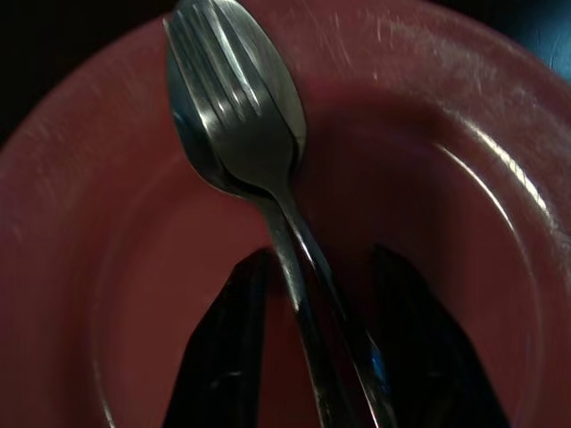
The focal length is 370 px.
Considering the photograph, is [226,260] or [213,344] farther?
[226,260]

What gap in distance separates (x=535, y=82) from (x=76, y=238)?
5.56 inches

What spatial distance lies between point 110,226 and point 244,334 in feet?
0.20

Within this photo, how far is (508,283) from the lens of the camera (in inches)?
4.09

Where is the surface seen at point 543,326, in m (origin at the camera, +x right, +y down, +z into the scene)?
(0.067, 0.029, 0.101)

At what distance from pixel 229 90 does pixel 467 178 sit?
7.3cm

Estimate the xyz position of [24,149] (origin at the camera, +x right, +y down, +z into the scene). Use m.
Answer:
(-0.078, -0.020, 0.107)

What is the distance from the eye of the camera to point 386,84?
105 mm

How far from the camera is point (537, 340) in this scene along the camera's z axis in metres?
0.10

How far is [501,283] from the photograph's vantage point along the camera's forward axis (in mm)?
104

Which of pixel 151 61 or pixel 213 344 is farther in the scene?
pixel 151 61

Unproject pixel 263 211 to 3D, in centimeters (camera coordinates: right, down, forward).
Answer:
(-0.8, -0.2, 10.4)

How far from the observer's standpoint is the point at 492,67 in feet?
0.36

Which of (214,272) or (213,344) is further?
(214,272)

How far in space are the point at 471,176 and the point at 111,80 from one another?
10.7cm

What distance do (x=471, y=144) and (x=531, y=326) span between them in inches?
2.07

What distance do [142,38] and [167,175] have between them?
39 millimetres

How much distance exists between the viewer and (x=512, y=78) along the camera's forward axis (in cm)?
10.9

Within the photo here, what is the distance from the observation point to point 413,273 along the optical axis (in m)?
0.09

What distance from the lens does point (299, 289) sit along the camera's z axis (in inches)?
3.84

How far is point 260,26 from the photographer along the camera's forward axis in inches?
4.05
